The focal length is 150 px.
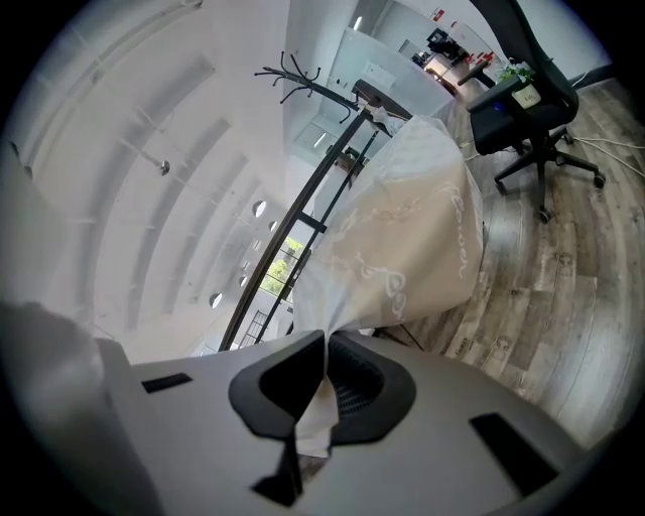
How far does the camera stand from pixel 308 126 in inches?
131.35

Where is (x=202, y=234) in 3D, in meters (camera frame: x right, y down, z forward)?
(-3.662, -0.722, 3.783)

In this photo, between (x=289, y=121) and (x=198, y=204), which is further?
(x=198, y=204)

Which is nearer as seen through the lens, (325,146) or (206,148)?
(206,148)

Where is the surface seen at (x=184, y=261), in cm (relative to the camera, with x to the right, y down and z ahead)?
(-408.7, 8.7, 351.4)

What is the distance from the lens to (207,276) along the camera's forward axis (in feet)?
15.454

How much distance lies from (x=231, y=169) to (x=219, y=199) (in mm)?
916

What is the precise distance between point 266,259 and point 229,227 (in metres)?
5.045

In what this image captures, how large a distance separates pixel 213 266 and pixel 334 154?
5805 millimetres

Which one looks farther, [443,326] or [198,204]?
[198,204]

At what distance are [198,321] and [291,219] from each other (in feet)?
19.940

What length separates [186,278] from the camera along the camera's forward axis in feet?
12.521

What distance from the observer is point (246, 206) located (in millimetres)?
5151

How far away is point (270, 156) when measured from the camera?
3366mm

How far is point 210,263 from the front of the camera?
15.281 feet

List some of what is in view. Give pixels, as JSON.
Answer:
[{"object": "tablecloth", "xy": [403, 243]}]

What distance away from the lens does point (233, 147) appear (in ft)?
10.292

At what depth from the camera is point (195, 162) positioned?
2.373 m
